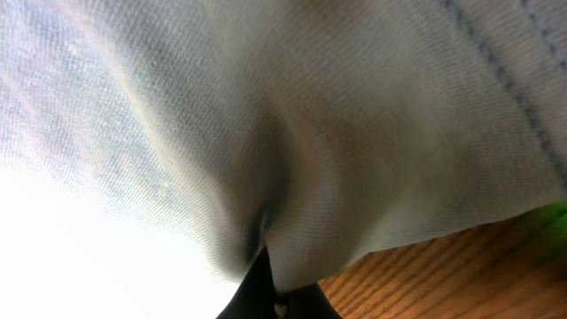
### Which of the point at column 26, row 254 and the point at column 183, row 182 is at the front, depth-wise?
The point at column 183, row 182.

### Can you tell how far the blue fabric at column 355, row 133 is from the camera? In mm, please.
65 millimeters.

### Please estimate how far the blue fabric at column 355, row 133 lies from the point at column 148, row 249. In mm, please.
89 millimeters.

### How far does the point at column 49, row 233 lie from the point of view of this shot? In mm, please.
107 millimeters.

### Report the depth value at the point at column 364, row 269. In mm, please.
95 millimeters.

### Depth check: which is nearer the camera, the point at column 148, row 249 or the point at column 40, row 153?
The point at column 40, row 153.

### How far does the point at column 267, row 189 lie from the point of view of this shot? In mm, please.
81 millimeters.

